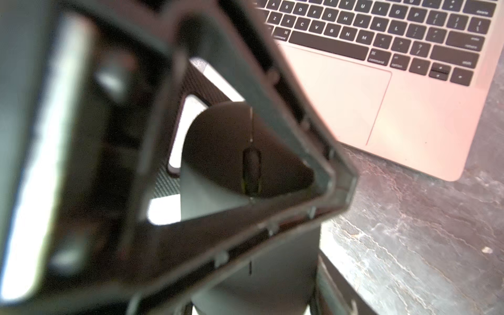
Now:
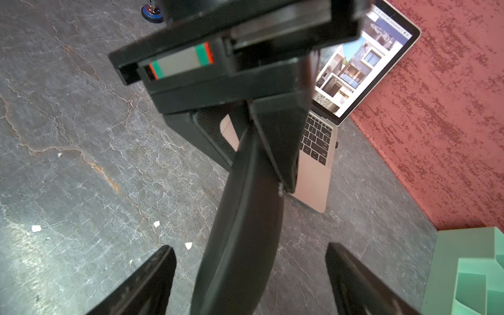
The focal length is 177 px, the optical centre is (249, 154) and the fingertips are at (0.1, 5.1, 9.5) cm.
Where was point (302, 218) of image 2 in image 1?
[405, 190]
